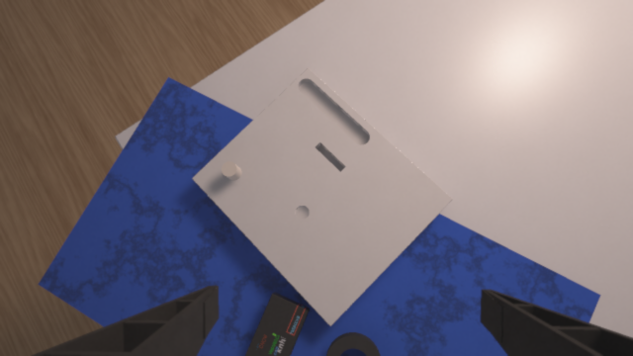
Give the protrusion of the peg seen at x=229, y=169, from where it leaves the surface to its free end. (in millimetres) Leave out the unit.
20
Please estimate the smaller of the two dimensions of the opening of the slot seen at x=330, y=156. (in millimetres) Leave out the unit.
8
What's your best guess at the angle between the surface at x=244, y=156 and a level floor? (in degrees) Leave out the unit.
0
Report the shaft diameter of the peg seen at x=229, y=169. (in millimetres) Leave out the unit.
16
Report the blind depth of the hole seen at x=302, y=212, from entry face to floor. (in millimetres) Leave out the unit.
4
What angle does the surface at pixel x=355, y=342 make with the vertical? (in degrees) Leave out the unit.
89
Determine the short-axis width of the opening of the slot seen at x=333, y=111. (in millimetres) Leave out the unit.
18
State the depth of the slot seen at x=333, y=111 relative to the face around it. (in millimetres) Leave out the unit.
9
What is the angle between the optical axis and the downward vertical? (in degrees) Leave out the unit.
12
